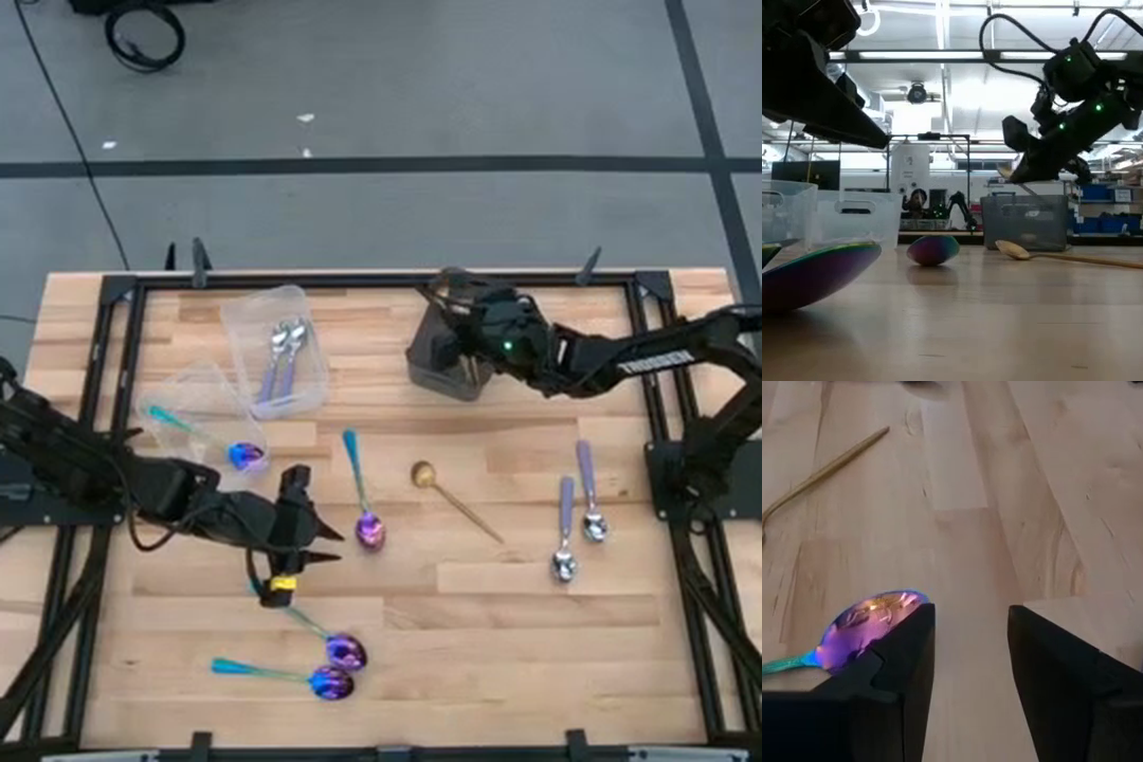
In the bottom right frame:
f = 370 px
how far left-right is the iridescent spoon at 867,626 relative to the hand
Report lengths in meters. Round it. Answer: 0.05 meters to the left
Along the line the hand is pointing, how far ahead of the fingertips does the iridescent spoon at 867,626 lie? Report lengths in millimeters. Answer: 64 millimeters
